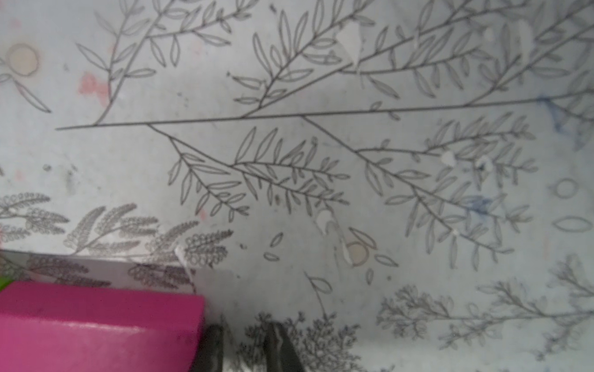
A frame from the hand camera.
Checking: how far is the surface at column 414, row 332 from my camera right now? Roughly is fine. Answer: About 11 cm from the camera.
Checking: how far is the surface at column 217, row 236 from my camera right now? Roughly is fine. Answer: About 9 cm from the camera.
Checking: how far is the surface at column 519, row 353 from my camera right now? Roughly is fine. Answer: About 11 cm from the camera.
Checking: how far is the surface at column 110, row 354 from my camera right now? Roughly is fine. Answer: About 7 cm from the camera.
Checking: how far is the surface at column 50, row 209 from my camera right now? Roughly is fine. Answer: About 8 cm from the camera.
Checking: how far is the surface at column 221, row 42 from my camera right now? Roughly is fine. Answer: About 7 cm from the camera.
